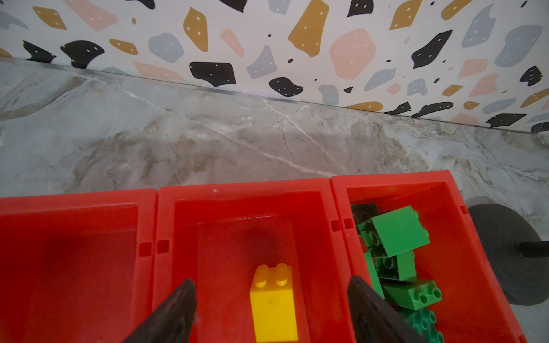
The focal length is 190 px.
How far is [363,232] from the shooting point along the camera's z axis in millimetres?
186

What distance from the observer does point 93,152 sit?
0.196 metres

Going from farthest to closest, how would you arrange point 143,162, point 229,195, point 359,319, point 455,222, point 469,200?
point 469,200 → point 143,162 → point 455,222 → point 229,195 → point 359,319

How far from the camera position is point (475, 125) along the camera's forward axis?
35.1 centimetres

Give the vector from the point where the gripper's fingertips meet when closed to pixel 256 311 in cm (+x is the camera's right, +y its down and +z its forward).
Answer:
(-1.0, 3.9, 4.9)

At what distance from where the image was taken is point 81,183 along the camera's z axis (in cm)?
18.5

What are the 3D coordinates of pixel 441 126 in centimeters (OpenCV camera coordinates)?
(27.5, -8.2, 30.9)

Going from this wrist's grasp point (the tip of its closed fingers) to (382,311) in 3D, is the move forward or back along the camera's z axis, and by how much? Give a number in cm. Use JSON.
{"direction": "back", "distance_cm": 2.5}

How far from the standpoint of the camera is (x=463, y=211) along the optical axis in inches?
6.47

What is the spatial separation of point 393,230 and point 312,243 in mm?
70

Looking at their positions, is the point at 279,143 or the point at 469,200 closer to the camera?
the point at 279,143

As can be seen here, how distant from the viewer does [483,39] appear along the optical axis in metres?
0.221

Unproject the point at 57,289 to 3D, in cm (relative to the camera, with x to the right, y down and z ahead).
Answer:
(-17.3, 8.2, 15.4)

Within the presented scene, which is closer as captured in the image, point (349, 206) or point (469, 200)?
point (349, 206)

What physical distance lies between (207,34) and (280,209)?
0.198 metres

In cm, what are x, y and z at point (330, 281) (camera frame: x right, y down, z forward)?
(4.3, 6.6, 13.6)

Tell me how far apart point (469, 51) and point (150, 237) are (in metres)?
0.378

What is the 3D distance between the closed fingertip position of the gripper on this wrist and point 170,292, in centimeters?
5.5

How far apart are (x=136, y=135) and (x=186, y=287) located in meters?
0.189

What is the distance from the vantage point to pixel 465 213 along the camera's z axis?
0.162 meters

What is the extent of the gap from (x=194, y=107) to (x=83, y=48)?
139 mm

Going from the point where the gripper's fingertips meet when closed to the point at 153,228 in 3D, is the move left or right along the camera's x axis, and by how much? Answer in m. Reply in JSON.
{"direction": "left", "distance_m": 0.068}

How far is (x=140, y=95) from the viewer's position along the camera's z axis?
0.228 meters

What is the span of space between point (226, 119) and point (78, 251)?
184 millimetres

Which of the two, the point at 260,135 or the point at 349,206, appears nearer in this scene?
the point at 349,206

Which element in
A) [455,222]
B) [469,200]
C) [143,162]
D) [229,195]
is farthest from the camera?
[469,200]

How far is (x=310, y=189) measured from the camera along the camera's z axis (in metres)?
0.142
